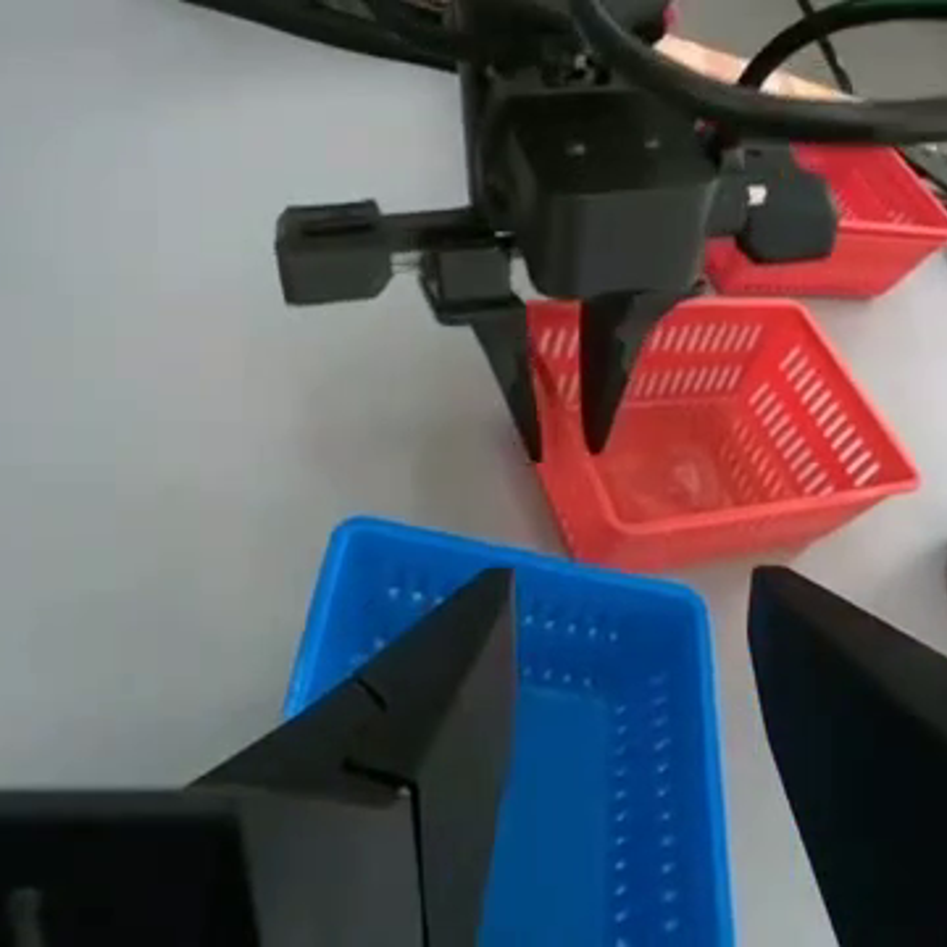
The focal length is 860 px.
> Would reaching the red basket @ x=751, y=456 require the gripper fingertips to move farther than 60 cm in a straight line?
No
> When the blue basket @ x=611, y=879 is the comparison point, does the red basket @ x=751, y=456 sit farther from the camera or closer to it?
Farther
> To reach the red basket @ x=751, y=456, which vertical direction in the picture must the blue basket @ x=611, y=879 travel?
Up
